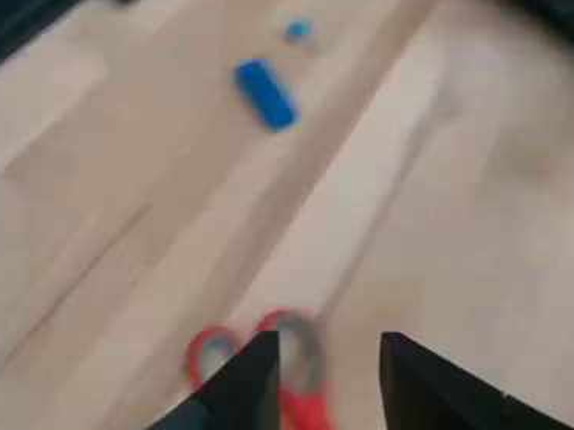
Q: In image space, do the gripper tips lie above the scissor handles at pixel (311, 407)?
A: Yes.
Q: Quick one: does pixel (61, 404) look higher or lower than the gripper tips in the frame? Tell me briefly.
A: Pixel (61, 404) is lower in the frame.
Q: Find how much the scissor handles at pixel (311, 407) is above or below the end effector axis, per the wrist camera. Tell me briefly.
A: 10.0 centimeters down in the tool frame.
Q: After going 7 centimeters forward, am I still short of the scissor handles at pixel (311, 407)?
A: yes
